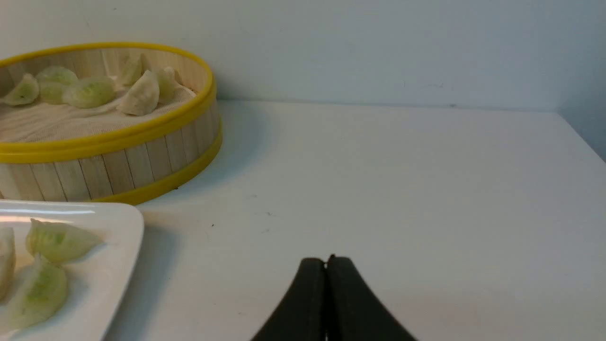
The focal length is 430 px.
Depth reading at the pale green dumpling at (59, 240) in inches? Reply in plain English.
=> 13 inches or so.
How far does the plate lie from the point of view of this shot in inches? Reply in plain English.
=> About 13 inches from the camera.
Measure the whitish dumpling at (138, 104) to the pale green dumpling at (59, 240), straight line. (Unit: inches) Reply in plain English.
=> Estimated: 8 inches.
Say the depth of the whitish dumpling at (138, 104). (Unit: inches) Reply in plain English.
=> Maybe 19 inches.
